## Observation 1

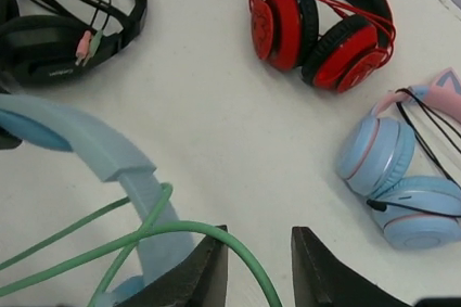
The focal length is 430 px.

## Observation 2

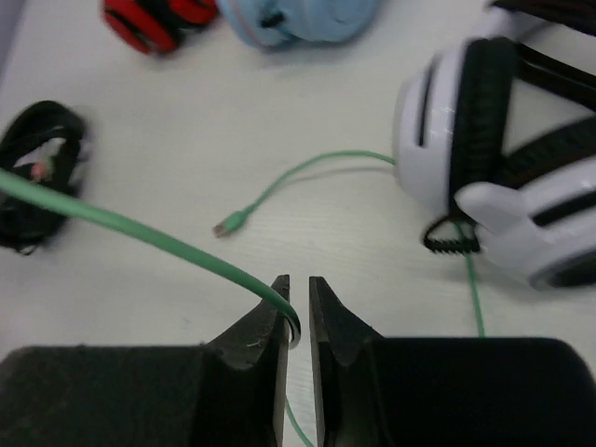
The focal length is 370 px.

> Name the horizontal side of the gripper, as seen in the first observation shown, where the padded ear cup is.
right
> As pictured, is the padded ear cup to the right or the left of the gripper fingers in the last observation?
left
